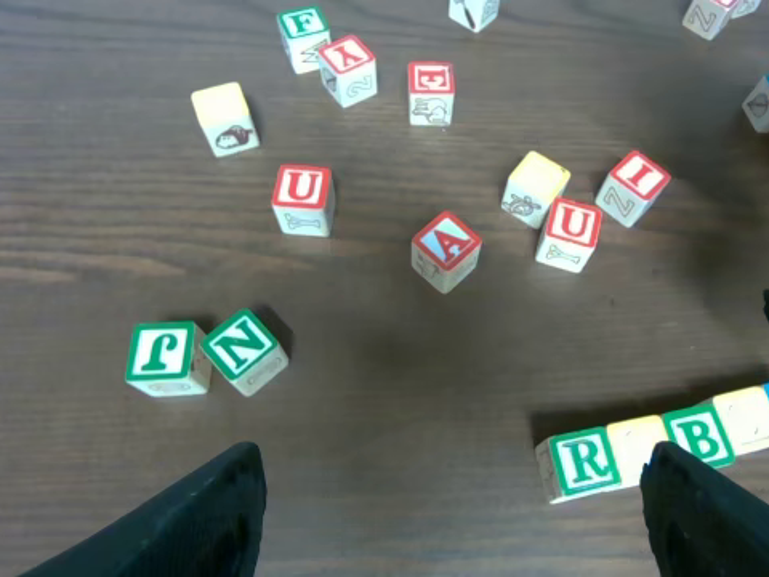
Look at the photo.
> From the jaws, how far left or right is the yellow block at (220, 104) in cm? Digits only. Use signs: + is right.
-14
> how far ahead along the gripper direction is the yellow cube at (537, 181)
Answer in cm. Digits only.
24
> In which lateral direction, left or right, does the yellow cube at (537, 181) sit relative to the gripper?
right
> Which one, up or down in the camera frame, makes the tool point straight at the yellow block at (220, 104)?
up
